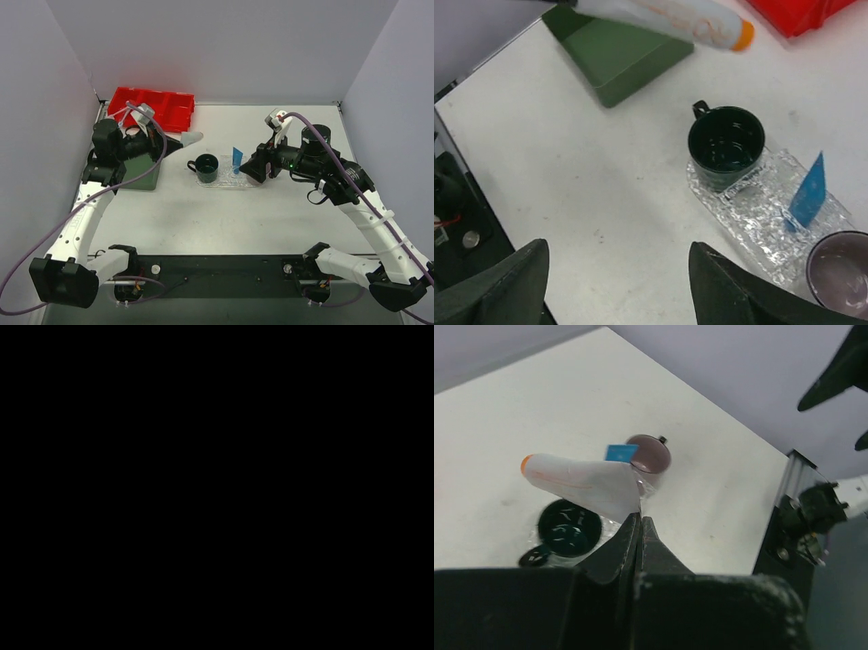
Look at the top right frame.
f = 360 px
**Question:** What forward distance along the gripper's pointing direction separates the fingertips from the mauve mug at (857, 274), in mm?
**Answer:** Estimated 119mm.

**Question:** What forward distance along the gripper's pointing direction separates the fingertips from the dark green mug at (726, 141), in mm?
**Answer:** Estimated 304mm.

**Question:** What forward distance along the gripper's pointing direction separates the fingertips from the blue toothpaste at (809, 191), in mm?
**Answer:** Estimated 145mm.

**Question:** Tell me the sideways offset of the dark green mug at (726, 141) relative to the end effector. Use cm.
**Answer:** Roughly 14.4cm to the right for the dark green mug at (726, 141).

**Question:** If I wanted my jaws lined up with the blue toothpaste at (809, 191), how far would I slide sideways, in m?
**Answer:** From here, 0.178m to the right.

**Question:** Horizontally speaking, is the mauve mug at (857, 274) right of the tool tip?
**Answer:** Yes.

